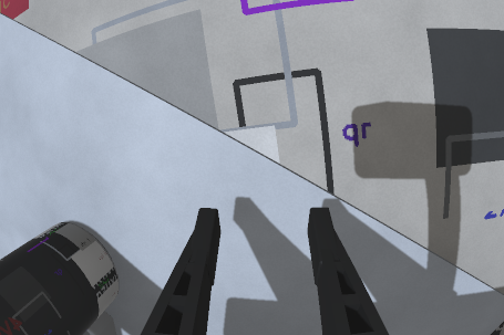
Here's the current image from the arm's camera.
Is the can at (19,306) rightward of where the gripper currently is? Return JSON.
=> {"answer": false}
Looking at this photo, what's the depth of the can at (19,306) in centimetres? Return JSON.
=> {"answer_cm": 7.9}
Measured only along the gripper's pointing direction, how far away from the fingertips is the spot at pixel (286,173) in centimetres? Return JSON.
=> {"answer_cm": 1.9}
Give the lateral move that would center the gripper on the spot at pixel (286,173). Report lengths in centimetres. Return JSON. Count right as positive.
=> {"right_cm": 0.8}
